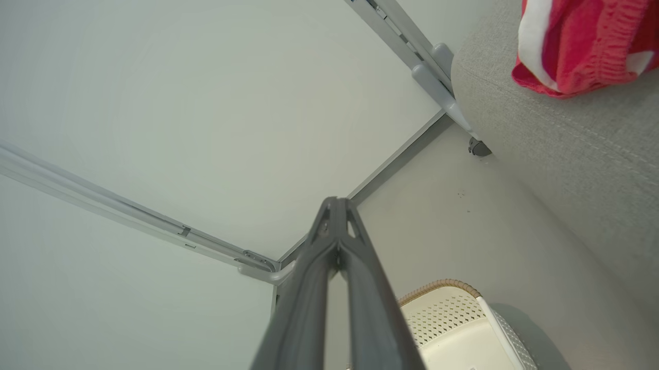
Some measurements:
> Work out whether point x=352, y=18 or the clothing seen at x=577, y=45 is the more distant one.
point x=352, y=18
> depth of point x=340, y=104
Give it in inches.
approximately 29.3 in
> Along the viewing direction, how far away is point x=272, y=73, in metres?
approximately 0.685 m
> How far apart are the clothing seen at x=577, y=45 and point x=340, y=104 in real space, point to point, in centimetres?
approximately 60.3 cm
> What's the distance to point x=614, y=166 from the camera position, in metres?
approximately 0.176 m
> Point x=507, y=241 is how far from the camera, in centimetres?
approximately 50.7 cm
